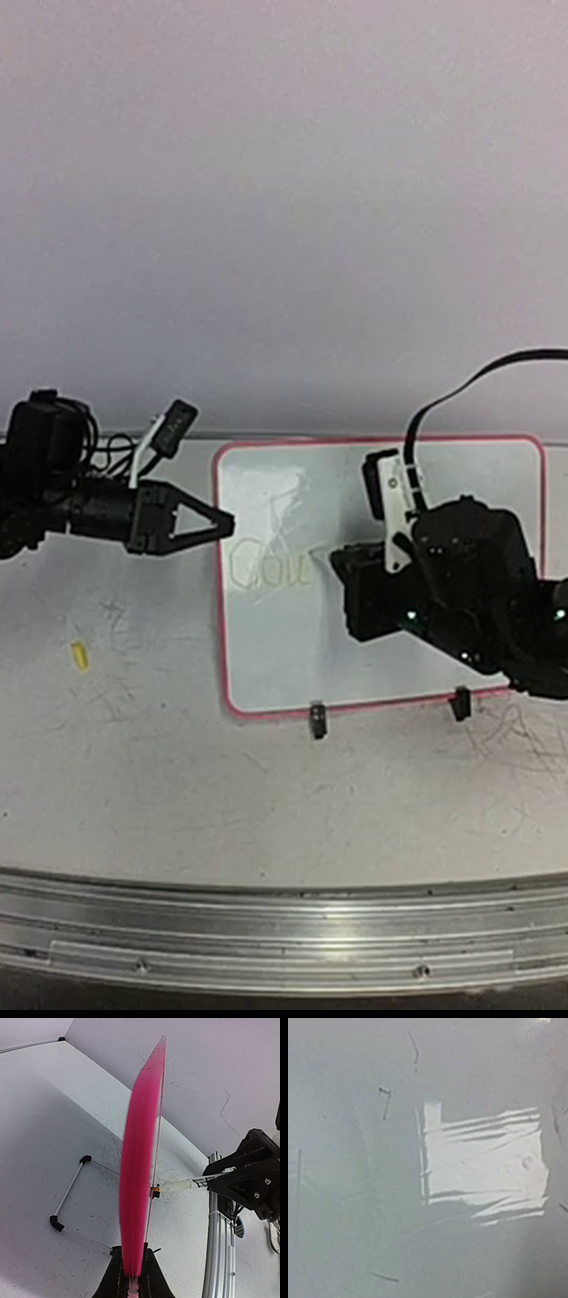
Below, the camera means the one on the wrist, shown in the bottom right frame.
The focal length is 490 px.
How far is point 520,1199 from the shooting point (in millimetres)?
124

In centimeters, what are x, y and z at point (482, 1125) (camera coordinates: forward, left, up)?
(12.4, -1.4, 0.8)

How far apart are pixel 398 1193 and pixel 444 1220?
14 mm

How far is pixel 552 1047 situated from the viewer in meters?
0.116

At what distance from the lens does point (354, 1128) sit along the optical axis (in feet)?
0.439

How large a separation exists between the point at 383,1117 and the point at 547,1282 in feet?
0.202

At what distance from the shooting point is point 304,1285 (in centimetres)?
14.6

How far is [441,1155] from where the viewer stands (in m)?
0.128

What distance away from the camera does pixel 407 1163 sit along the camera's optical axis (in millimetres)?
131

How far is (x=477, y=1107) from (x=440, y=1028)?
2.2 cm

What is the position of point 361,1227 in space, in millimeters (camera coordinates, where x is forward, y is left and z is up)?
(137, 19, -19)

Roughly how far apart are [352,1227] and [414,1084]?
1.73 inches

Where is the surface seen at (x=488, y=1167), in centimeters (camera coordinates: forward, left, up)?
(12.5, -1.5, -0.2)

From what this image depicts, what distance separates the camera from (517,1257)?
0.412 feet

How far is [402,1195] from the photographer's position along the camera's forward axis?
0.434 feet

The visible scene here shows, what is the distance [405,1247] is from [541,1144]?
47 millimetres

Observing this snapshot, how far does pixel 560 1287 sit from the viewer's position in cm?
12.4
